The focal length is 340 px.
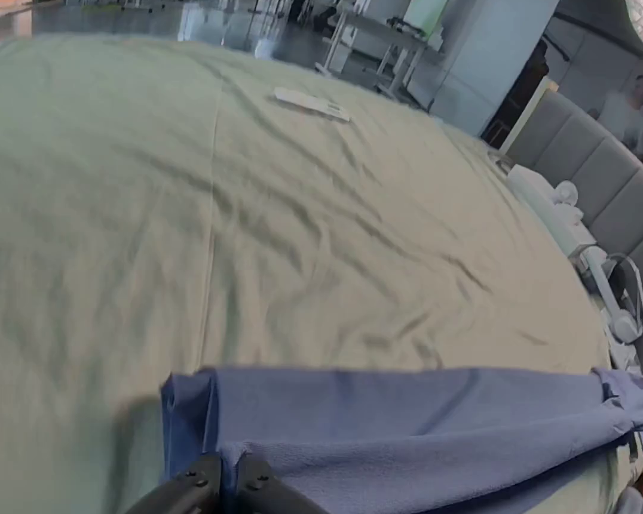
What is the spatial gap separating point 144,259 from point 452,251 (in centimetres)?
37.9

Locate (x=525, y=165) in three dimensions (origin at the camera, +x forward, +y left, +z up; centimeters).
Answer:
(114.1, -78.0, 36.3)

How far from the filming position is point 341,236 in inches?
14.04

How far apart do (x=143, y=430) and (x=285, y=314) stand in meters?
0.14

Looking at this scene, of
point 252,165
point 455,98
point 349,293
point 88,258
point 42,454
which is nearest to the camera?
point 42,454

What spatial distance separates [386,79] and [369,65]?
23.37 inches

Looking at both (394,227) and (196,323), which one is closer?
(196,323)

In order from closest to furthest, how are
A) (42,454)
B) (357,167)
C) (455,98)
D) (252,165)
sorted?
1. (42,454)
2. (252,165)
3. (357,167)
4. (455,98)

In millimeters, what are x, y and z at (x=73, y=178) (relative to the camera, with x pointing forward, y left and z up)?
(266, 234, 87)

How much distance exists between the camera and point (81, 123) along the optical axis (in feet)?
1.11

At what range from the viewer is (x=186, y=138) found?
1.269 feet

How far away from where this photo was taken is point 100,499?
114 millimetres

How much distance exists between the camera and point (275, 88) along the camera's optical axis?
61.9 centimetres

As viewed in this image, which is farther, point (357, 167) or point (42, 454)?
point (357, 167)

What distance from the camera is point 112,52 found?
585 millimetres

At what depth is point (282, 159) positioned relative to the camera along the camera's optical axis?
430mm

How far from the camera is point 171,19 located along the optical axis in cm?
346.6

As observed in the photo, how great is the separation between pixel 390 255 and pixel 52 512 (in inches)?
14.48

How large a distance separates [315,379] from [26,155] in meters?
0.37

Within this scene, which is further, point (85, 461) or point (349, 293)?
point (349, 293)

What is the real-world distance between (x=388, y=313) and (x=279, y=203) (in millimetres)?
157

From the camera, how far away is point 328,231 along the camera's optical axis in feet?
1.16

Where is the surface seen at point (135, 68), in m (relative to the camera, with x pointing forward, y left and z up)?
(0.529, 0.328, 0.381)
